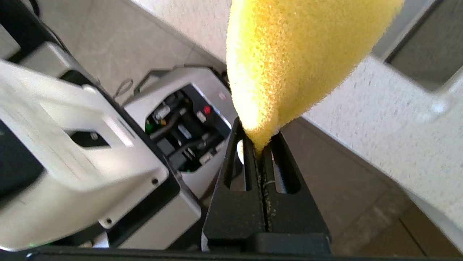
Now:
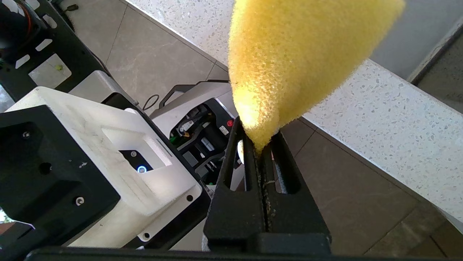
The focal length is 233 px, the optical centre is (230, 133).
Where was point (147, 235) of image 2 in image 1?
[109, 221]
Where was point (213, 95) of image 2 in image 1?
[191, 81]
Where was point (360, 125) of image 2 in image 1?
[326, 101]
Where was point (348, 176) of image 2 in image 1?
[324, 163]
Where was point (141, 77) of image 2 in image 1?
[115, 61]
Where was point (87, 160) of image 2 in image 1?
[1, 126]
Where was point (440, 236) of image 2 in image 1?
[406, 218]
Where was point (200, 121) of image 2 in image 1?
[177, 108]
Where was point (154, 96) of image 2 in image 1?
[128, 81]
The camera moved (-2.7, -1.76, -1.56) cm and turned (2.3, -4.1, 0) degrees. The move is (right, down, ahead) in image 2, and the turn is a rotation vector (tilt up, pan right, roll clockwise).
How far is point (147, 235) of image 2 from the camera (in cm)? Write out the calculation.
Match in image 1: (109, 221)
Lens distortion: small
Corrected for the turn = (109, 221) rotated by (-2.3, 4.1, 0) degrees = (128, 229)
Parallax in x = 128 - 147 = -19 px
Pixels from centre = 128 - 230 = -102 px
Depth = (focal length × move right - pixels from centre × move ahead) / parallax = (233 × (-2.7) - (-102) × (-1.56)) / (-19) = (-629.1 - 159.12) / (-19) = -788.22 / (-19) = 41.5 cm
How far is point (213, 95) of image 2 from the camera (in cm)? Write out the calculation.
Match in image 1: (191, 81)
Lens distortion: small
Corrected for the turn = (191, 81) rotated by (-2.3, 4.1, 0) degrees = (208, 91)
Parallax in x = 208 - 213 = -5 px, too small to triangulate
Estimated depth ≈ 112.3 cm
